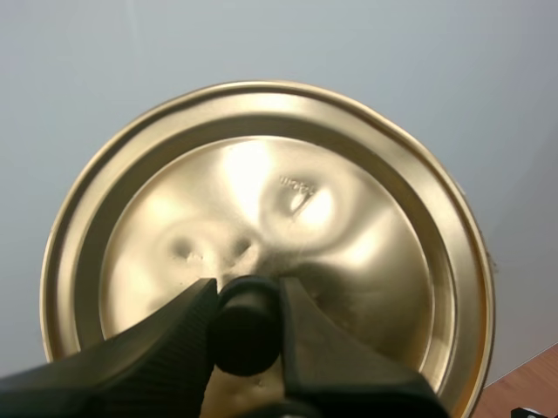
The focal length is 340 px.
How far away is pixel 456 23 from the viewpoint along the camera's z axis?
1.101 ft

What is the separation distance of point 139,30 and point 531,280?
0.60m

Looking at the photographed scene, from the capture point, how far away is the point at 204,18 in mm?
284

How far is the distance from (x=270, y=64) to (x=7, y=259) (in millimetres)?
312

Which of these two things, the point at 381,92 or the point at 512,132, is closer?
the point at 381,92

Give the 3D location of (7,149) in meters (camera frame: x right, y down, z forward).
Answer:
(-0.238, -0.051, 0.288)

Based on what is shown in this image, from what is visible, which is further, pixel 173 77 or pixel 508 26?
pixel 508 26

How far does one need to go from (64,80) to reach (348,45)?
9.87 inches

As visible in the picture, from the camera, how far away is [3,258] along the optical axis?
0.32 m

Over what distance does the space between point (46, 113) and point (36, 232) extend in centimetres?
11.4

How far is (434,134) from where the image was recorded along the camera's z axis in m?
0.38

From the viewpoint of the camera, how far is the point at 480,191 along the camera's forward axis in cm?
42.2

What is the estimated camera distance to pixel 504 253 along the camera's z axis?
47.0cm

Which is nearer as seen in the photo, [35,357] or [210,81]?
[210,81]

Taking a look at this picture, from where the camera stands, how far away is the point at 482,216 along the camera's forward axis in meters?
0.44

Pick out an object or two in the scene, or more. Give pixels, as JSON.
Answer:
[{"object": "gold lid", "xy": [262, 174]}]

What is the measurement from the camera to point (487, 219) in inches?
17.35

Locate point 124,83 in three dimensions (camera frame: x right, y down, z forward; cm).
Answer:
(-13.8, -10.8, 28.9)
